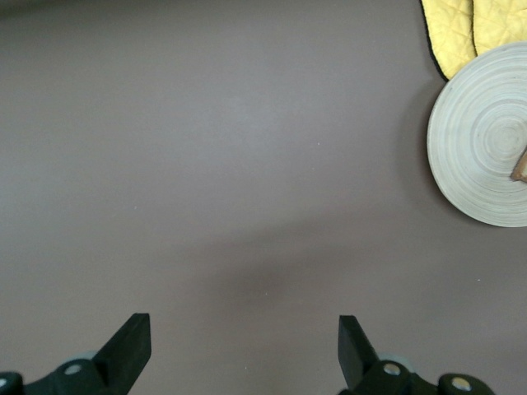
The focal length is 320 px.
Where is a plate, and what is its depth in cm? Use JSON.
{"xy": [476, 144], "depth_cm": 53.9}
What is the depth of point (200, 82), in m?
0.53
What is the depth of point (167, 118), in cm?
53.9
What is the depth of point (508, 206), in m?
0.55
